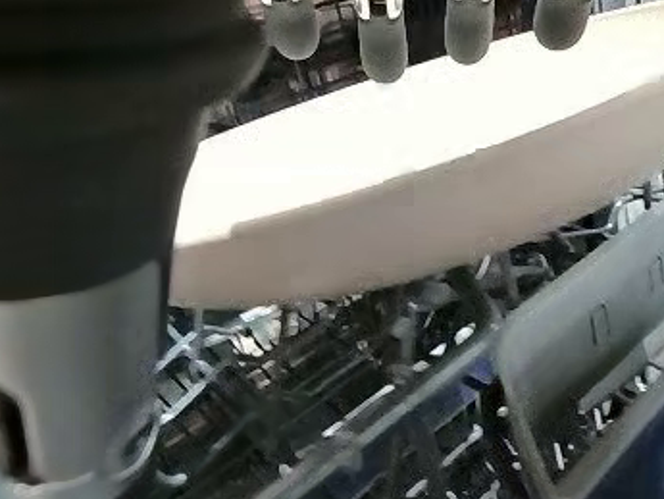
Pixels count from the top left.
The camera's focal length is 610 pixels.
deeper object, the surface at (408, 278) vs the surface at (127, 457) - The surface at (408, 278)
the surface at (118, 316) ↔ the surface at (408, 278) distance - 5 cm
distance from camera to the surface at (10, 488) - 8 cm
